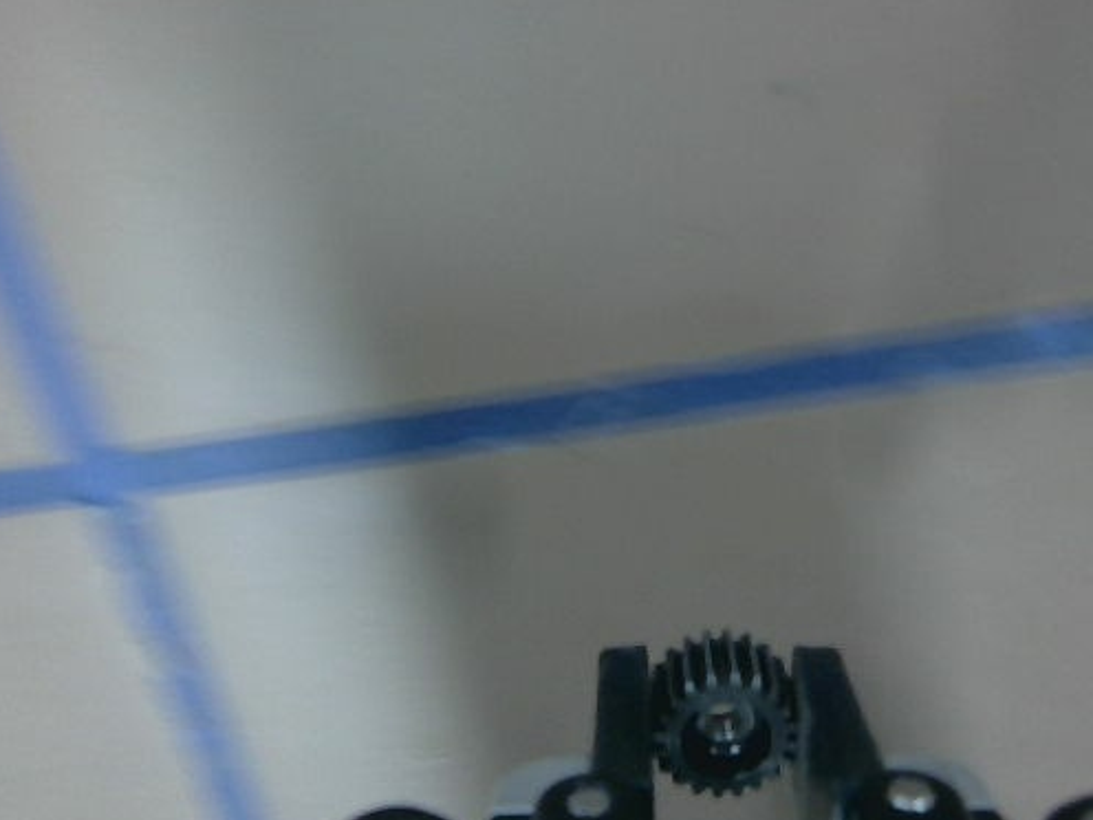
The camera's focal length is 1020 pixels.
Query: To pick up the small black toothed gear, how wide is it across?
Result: 1.9 cm
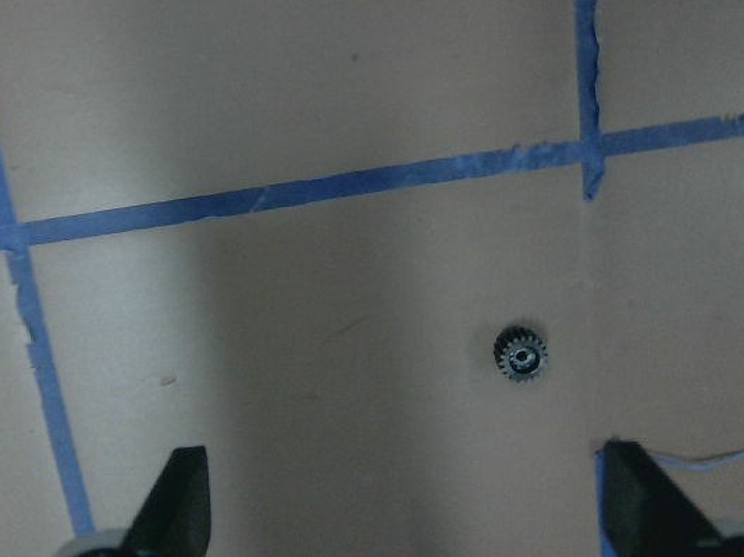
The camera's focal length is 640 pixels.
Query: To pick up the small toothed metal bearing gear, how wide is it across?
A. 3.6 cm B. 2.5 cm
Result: B.
